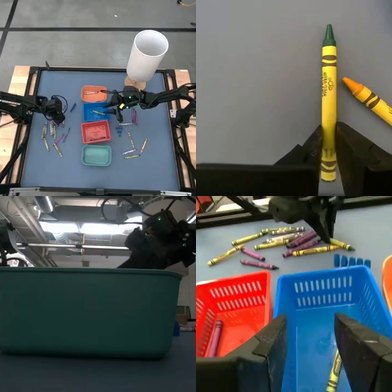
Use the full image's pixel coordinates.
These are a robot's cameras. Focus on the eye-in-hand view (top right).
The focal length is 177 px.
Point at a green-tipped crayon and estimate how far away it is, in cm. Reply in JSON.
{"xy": [328, 93], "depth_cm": 9.8}
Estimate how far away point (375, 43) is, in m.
0.103
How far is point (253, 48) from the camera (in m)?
0.104
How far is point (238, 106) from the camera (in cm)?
10.5
